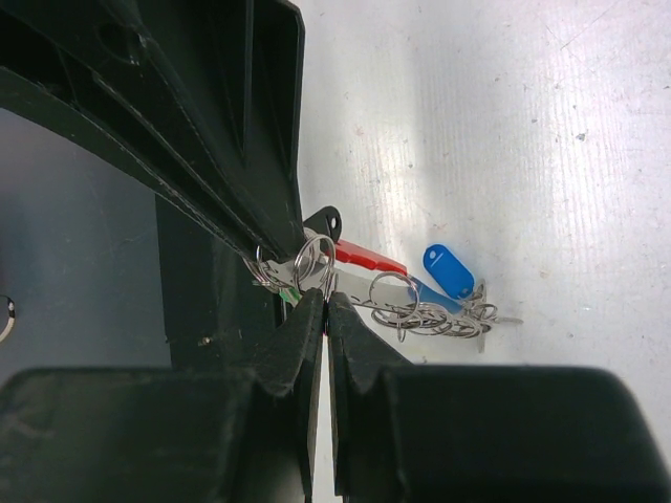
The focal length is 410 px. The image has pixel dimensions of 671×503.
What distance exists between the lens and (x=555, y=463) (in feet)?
0.10

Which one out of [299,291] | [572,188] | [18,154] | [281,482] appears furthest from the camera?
[18,154]

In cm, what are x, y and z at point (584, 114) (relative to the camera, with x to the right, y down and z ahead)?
(16.5, -8.9, 26.8)

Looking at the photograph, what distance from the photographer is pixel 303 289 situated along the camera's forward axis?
0.16 metres

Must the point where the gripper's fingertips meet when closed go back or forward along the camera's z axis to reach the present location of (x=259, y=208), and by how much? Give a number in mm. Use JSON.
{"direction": "back", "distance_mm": 28}

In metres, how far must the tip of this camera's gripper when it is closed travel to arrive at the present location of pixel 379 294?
0.05

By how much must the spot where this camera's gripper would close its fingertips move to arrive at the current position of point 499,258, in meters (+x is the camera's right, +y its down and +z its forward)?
(0.120, -0.013, 0.142)

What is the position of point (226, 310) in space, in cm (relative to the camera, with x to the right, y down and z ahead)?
(-10.0, 5.7, 38.9)

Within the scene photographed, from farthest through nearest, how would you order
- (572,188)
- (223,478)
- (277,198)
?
(572,188) > (277,198) > (223,478)

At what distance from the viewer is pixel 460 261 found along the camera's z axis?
302mm

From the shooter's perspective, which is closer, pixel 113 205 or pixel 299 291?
pixel 299 291

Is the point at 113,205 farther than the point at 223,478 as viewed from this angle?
Yes

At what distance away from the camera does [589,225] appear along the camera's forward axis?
268 mm

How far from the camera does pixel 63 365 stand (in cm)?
49.2

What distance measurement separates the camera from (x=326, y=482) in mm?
350

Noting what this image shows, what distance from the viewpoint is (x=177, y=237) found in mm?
411

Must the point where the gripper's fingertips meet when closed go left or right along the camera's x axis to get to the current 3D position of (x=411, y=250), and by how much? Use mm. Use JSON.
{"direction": "right", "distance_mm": 63}

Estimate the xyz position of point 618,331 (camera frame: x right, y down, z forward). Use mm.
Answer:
(183, 52, 262)

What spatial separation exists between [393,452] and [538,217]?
0.925 ft

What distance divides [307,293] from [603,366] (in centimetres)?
23.1

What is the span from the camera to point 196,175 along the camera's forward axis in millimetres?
115

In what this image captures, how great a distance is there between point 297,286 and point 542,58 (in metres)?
0.25

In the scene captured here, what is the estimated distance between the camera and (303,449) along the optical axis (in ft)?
0.25

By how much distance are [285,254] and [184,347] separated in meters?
0.32

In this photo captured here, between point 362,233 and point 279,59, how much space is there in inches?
8.29

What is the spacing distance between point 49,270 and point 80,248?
0.06m

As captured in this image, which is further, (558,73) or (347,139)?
(347,139)
